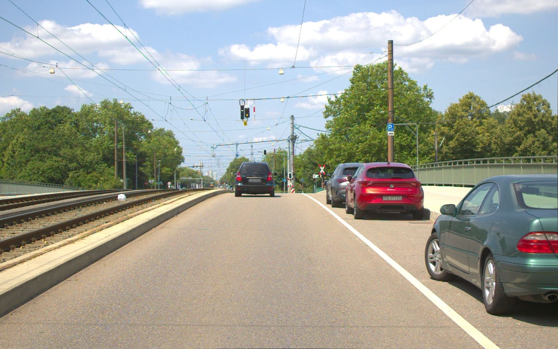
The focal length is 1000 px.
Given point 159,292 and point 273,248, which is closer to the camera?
point 159,292

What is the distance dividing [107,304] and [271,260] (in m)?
4.89

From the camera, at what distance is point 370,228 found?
21901 mm

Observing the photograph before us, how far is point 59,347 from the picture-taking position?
8028 millimetres

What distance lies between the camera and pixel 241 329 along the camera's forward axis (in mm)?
8935

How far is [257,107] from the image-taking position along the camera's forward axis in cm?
7678

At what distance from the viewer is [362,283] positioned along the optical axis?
40.5 ft

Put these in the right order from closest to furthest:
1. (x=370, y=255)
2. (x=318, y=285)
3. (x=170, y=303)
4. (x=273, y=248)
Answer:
(x=170, y=303)
(x=318, y=285)
(x=370, y=255)
(x=273, y=248)

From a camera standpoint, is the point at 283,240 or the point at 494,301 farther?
the point at 283,240

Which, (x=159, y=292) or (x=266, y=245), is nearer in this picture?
(x=159, y=292)

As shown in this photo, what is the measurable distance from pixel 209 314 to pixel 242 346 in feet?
5.47

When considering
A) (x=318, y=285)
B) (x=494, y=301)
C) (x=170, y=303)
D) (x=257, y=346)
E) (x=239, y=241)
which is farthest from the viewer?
(x=239, y=241)

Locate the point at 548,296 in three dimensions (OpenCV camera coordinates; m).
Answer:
(2.41, 1.10, 8.84)

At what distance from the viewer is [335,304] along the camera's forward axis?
1047 cm

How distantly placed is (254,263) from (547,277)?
631 cm

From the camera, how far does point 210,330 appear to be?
350 inches

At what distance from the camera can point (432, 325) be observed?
9.16 m

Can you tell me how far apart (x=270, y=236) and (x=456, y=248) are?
809cm

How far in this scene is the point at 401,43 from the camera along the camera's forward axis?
251 ft

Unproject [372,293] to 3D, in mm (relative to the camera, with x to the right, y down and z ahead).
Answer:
(1083, 1381, 11293)

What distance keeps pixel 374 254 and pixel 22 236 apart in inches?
250

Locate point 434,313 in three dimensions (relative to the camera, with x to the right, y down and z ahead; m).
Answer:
(1.57, 1.41, 9.91)

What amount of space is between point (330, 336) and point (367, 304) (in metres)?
1.96
